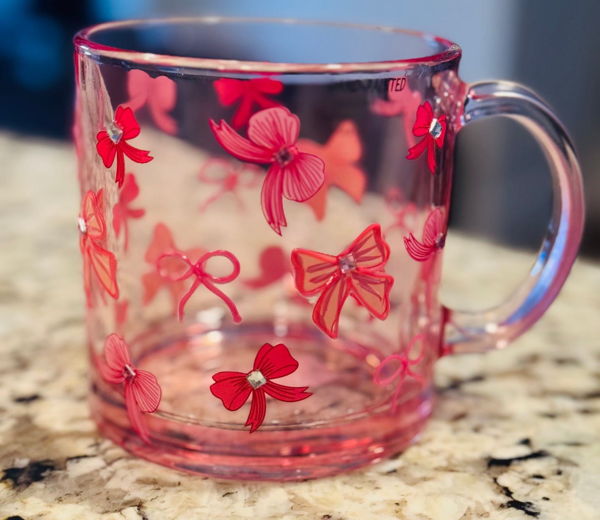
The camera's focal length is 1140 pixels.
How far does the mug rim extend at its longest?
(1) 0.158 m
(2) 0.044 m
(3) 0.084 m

(3) 0.084 m

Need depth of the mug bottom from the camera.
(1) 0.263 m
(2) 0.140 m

(1) 0.263 m

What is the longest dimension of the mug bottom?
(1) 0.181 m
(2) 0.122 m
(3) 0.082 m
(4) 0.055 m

(3) 0.082 m

